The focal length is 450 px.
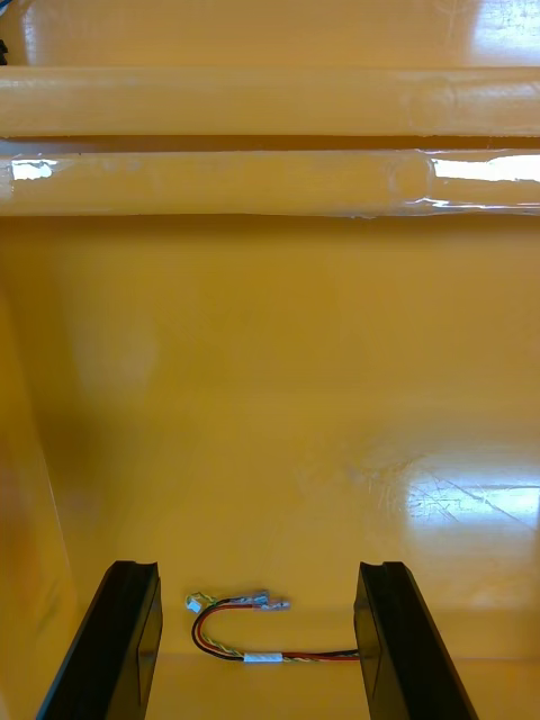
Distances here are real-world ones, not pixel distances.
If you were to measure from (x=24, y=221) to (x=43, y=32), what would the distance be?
0.220 feet

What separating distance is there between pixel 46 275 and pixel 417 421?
0.180m

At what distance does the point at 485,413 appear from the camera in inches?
8.25

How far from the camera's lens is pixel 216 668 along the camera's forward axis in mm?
266

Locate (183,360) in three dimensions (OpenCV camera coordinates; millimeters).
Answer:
(-35, 0, 201)

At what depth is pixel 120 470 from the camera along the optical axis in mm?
224

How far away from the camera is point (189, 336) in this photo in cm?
19.7

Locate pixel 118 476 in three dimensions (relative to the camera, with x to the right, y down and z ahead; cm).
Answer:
(-7.2, 6.0, 22.6)

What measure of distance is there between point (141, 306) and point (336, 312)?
8.5 centimetres

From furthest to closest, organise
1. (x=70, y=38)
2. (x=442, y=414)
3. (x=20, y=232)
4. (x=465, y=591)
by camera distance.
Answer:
(x=465, y=591)
(x=442, y=414)
(x=20, y=232)
(x=70, y=38)

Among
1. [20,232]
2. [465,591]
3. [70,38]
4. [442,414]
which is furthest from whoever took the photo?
[465,591]

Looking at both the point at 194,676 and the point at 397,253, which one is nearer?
the point at 397,253

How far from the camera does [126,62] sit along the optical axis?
0.159 m

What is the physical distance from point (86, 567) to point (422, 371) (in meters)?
0.210

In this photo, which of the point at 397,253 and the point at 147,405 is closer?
the point at 397,253

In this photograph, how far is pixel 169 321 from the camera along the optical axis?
195 mm

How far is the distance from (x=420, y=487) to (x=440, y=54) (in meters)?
0.188

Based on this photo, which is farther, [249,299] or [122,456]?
[122,456]

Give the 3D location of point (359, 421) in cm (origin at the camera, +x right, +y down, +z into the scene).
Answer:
(4.7, 2.9, 21.2)

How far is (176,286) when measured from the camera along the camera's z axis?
0.619 ft

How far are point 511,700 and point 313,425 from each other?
0.214 metres

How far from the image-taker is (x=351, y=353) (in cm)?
19.9

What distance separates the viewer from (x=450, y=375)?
202 millimetres
